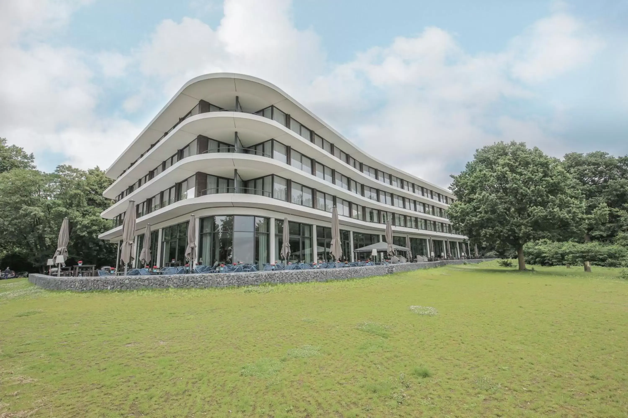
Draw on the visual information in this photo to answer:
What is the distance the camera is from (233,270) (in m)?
17.5

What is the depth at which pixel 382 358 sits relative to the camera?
5.51 m

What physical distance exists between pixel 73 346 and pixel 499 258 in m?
58.7

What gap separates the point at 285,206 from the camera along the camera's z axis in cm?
2280

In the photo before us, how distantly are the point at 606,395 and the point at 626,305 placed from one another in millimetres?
8261

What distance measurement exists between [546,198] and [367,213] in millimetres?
18526

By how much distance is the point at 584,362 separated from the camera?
207 inches

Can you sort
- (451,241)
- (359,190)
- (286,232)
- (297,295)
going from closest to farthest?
(297,295) → (286,232) → (359,190) → (451,241)

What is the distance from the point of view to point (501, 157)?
32.0 metres

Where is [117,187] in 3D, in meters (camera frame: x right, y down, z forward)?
(-23.00, -2.51, 35.72)

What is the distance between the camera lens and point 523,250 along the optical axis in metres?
30.4

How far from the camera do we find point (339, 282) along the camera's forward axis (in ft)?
57.5

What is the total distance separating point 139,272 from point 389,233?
18712mm

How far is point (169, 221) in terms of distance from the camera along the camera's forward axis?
2623cm

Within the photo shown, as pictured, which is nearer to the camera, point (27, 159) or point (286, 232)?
point (286, 232)

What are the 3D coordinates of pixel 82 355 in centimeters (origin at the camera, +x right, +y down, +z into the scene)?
(-434, 276, 573)

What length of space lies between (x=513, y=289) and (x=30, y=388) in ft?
54.3

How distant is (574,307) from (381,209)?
30546 millimetres

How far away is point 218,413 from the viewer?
3812mm

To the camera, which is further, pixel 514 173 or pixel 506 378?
pixel 514 173

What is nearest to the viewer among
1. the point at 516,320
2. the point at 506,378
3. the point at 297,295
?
the point at 506,378

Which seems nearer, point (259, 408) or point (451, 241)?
point (259, 408)

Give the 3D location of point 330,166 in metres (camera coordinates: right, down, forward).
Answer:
(1.64, -4.33, 30.84)
